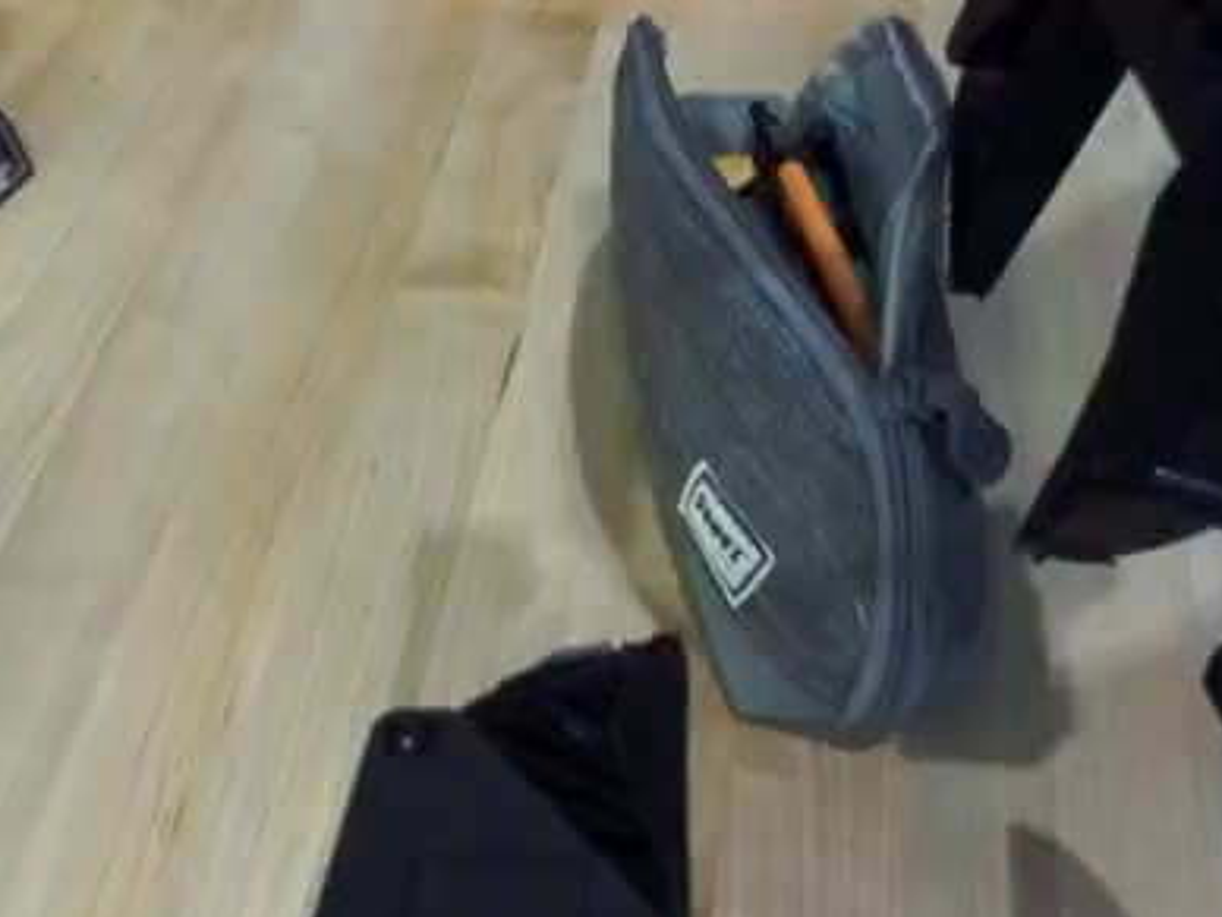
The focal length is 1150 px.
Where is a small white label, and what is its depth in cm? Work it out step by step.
Location: (735, 549)
Edge pixels: (689, 476), (756, 587)
Size in pixels = √((756 - 689)² + (587 - 476)²) = 130 px
Real size ≈ 3.7 cm
Depth = focal length × real size / size in pixels = 1150 × 3.7 / 130 = 32.7 cm
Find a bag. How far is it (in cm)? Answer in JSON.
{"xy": [823, 461], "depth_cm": 28.1}
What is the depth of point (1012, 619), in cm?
34.9
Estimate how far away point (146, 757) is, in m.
0.318
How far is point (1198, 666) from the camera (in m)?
0.343
